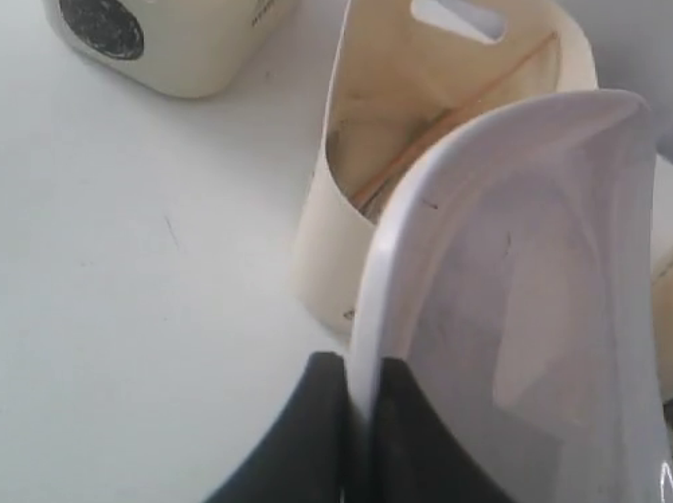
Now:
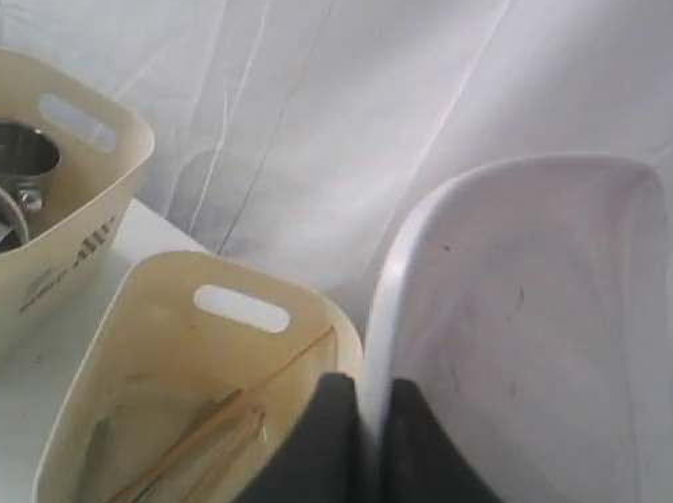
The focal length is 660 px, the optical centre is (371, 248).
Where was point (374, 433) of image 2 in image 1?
on the gripper
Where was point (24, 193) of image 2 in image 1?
out of view
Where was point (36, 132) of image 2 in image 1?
out of view
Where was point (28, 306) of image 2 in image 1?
[256, 21]
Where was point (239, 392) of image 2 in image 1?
[449, 111]
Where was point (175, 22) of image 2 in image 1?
out of view
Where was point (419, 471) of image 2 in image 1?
on the gripper
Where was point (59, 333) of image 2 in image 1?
[277, 57]
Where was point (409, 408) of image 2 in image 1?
on the gripper
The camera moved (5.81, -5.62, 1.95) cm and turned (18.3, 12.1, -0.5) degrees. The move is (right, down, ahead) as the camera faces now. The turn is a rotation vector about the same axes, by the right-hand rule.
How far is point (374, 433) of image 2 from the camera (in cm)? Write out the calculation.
Match in image 1: it moves with the camera, so can't triangulate
Depth by eye: about 10.3 cm
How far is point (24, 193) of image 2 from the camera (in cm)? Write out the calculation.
Match in image 1: out of view, so can't triangulate
Depth by eye: about 55.6 cm
